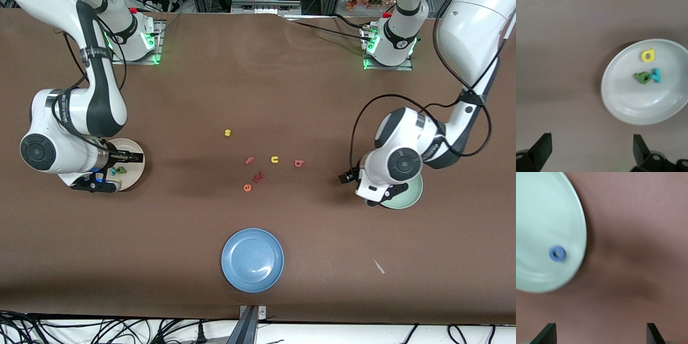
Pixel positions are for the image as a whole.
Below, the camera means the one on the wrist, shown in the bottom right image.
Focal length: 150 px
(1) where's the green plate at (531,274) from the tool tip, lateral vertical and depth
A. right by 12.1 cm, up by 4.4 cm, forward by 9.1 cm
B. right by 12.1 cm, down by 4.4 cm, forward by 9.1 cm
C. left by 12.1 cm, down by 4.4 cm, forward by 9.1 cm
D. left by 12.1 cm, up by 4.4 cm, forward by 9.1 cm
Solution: D
